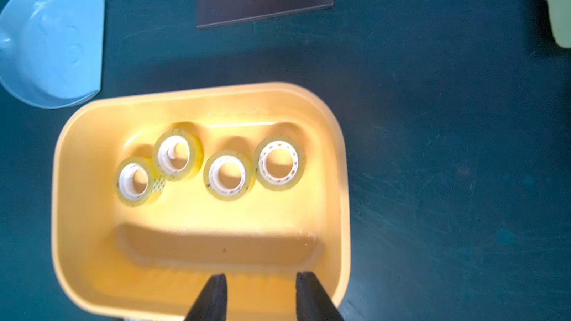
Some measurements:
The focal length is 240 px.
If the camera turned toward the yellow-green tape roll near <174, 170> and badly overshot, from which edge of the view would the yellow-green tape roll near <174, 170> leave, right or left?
Right

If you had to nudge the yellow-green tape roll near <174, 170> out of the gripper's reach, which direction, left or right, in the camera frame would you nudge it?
Left

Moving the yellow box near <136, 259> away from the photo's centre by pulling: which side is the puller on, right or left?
Left

